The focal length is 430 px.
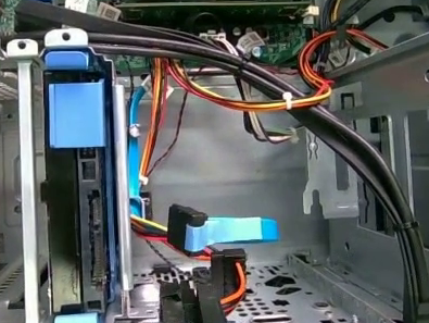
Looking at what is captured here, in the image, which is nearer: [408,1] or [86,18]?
[86,18]

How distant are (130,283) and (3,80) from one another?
0.124 meters

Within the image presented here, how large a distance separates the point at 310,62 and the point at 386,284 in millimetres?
159

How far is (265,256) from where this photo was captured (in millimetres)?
344

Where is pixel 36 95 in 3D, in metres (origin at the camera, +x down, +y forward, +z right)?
(-0.028, 0.173, -0.075)

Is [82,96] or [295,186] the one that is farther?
[295,186]

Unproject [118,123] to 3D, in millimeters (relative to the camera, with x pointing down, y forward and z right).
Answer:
(-16, 181, -41)

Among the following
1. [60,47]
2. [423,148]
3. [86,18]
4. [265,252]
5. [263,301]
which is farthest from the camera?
[265,252]

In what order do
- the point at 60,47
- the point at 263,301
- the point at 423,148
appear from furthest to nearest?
the point at 423,148 → the point at 263,301 → the point at 60,47

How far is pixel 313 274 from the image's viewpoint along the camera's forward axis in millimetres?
289

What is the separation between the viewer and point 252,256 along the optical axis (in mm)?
342

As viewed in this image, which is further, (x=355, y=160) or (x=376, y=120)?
(x=376, y=120)

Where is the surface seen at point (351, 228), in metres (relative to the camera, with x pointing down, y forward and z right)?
(0.045, 0.307, 0.092)

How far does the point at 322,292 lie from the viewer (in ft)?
0.887

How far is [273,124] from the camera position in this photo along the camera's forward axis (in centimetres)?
34.4

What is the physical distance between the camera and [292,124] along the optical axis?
1.138ft

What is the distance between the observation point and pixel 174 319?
13.3cm

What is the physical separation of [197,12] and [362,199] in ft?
0.617

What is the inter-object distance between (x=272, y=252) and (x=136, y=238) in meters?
0.106

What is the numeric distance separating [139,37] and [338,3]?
0.168m

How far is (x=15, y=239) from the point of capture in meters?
0.307

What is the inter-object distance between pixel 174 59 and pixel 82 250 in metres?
0.129

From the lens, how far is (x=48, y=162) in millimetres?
169
